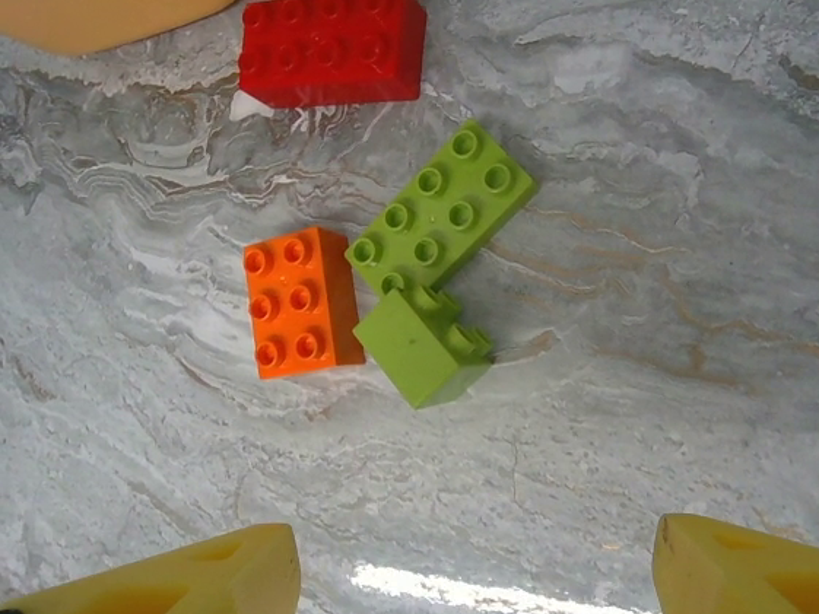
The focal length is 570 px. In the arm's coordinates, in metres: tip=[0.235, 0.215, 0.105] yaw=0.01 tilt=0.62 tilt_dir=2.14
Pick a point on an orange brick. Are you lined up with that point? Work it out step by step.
Orange brick: at (300, 277)
Spot straight below the gripper: (578, 462)
Offset right in the picture ≈ -0.087 m
Offset up in the picture ≈ 0.062 m
Picture right, in the arm's axes = (cos(yaw), sin(yaw)) = (cos(0.01), sin(0.01)) = (1.000, 0.010)
Picture up, in the arm's axes = (-sin(yaw), cos(yaw)) = (-0.010, 1.000)
Move = offset right * picture right + offset up * picture up = -0.087 * (1.000, 0.010) + 0.062 * (-0.010, 1.000) = (-0.088, 0.061) m
Goal = tip + move = (0.235, 0.215) + (-0.088, 0.061) = (0.147, 0.276) m
Distance to move = sqrt((-0.088)^2 + 0.061^2) = 0.107 m
Lined up (within 0.02 m)? 0.107 >= 0.02, so no
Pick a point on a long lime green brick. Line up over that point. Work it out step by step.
Long lime green brick: at (448, 212)
Spot straight below the gripper: (578, 462)
Offset right in the picture ≈ -0.035 m
Offset up in the picture ≈ 0.079 m
Picture right, in the arm's axes = (cos(yaw), sin(yaw)) = (cos(0.01), sin(0.01)) = (1.000, 0.010)
Picture up, in the arm's axes = (-sin(yaw), cos(yaw)) = (-0.010, 1.000)
Move = offset right * picture right + offset up * picture up = -0.035 * (1.000, 0.010) + 0.079 * (-0.010, 1.000) = (-0.036, 0.079) m
Goal = tip + move = (0.235, 0.215) + (-0.036, 0.079) = (0.199, 0.294) m
Distance to move = sqrt((-0.036)^2 + 0.079^2) = 0.087 m
Lined up before the move (within 0.02 m)? 0.087 >= 0.02, so no
